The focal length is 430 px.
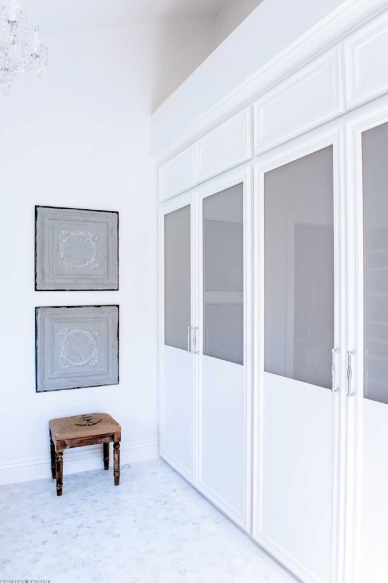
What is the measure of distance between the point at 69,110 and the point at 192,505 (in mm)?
2835

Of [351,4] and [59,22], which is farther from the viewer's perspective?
[59,22]

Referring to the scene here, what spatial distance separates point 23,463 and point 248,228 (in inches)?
88.7

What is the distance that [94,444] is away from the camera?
297 cm

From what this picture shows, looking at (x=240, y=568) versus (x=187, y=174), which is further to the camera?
(x=187, y=174)

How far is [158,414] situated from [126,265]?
121cm

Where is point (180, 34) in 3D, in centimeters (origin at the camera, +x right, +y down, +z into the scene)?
(-11, -209, 351)

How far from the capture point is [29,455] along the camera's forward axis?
305 centimetres

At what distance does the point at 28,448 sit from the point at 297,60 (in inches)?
115

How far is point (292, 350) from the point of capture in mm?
2018

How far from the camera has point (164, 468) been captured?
128 inches

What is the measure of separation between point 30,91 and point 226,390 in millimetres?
2447

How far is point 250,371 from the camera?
2301mm

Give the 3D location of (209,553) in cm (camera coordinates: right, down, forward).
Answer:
(8, 132, 218)

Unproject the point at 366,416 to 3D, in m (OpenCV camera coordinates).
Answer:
(0.65, 0.47, 1.65)

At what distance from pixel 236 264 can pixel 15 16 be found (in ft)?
5.01

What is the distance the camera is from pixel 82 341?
126 inches

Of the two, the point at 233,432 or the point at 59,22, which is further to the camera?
the point at 59,22

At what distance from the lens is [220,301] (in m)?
2.62

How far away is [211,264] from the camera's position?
270 cm

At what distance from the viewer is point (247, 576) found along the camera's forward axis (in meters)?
2.01

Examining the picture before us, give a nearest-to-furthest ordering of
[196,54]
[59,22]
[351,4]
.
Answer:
[351,4], [59,22], [196,54]

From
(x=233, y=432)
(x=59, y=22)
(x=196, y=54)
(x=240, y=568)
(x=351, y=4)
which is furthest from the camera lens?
(x=196, y=54)
